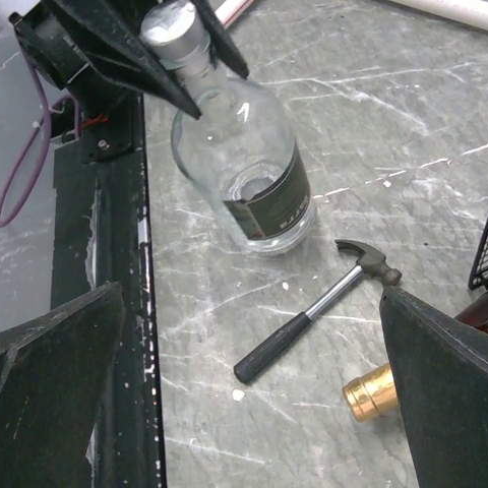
the depth at the small hammer at x=315, y=310? Use meters. A rough figure will do. Leave out the unit.
=> 0.39
Tell me the sideways distance I'd have to cover to line up with the small hammer at x=315, y=310. Use meters. A rough figure will do.
=> 0.05 right
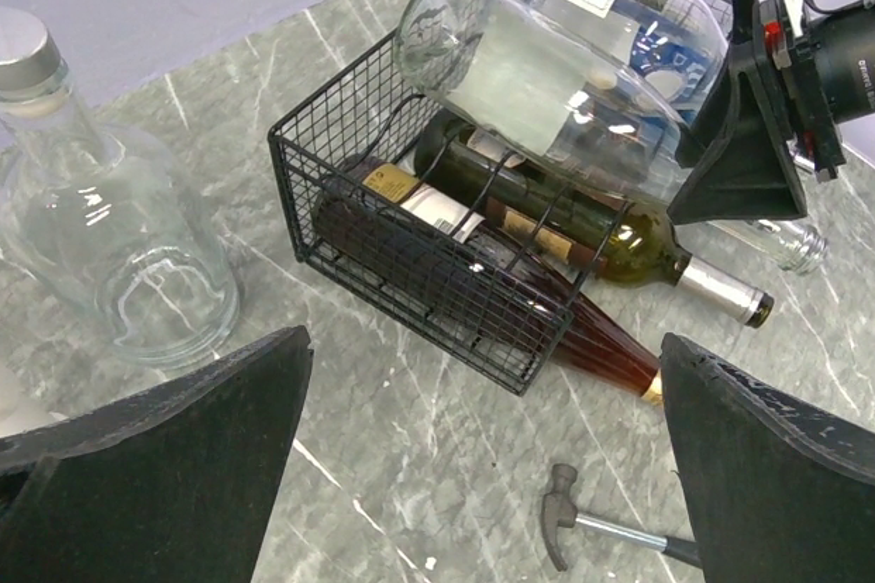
the depth at the silver cap at x=9, y=54? Use meters. A rough figure will do. Leave out the unit.
=> 0.22
Tell me the sideways distance I'd have to cover to line up with the silver cap at x=9, y=54. Use meters. A rough figure will do.
=> 0.18 left
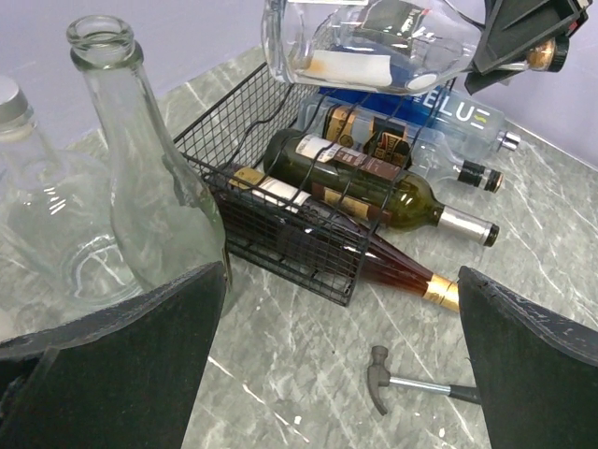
the depth at the bottle at x=372, y=47? Use meters. A rough figure will do. Leave out the unit.
=> 0.36
Tell me the sideways distance I'd have to cover to line up with the rack at x=279, y=235. Use meters. A rough figure will do.
=> 0.08 left
